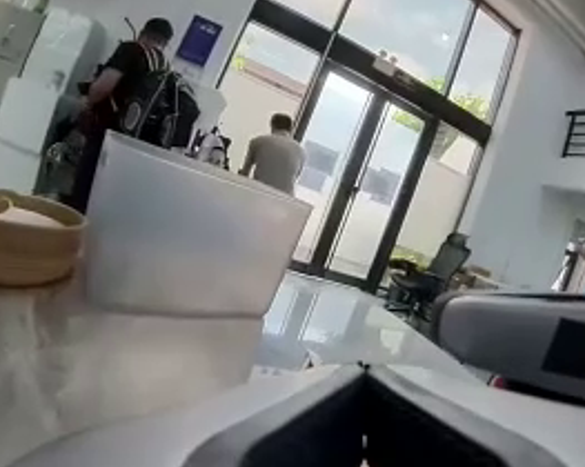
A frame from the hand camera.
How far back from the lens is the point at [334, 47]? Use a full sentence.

Relative to the camera, the point at [334, 47] sits at a depth of 3.46 m.

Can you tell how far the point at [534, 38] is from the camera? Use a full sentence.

The camera sees the point at [534, 38] at a depth of 3.64 m.

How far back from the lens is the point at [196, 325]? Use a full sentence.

The z-distance from the camera to the point at [196, 325] is 0.55 m.

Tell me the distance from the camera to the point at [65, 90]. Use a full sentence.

The distance between the lens and the point at [65, 90] is 2.50 m.

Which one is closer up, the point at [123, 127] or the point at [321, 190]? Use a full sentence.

Looking at the point at [123, 127] and the point at [321, 190], what sits nearer the lens is the point at [123, 127].

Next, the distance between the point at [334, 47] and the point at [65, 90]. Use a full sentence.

Taking depth into account, the point at [334, 47] and the point at [65, 90] are 2.73 m apart.

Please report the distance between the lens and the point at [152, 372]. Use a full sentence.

In this image, the depth of the point at [152, 372] is roughly 0.39 m.

